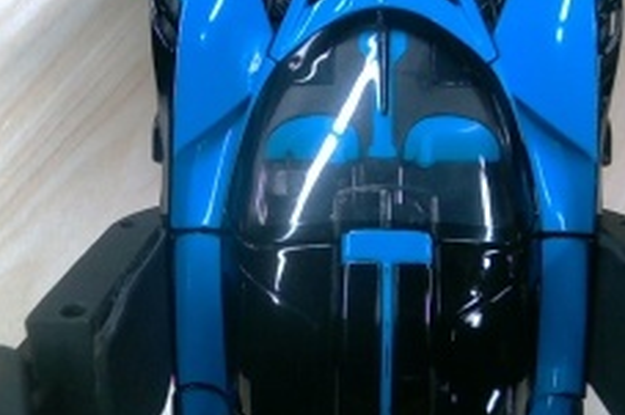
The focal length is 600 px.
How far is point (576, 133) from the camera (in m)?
0.076
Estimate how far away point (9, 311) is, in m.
0.142
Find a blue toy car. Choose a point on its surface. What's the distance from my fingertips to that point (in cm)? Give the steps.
Where the fingertips would meet: at (368, 240), depth ~ 11.2 cm
Blue toy car: at (389, 9), depth ~ 7.6 cm
Forward = object depth - fingertip depth = 7.6 - 11.2 = -3.6 cm
Right of the fingertips ~ -0.1 cm
Down from the fingertips ~ -3.2 cm
Straight-line distance = sqrt(forward**2 + right**2 + down**2) = sqrt((-3.6)**2 + (-0.1)**2 + (-3.2)**2) = 4.8 cm
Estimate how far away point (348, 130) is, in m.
0.075
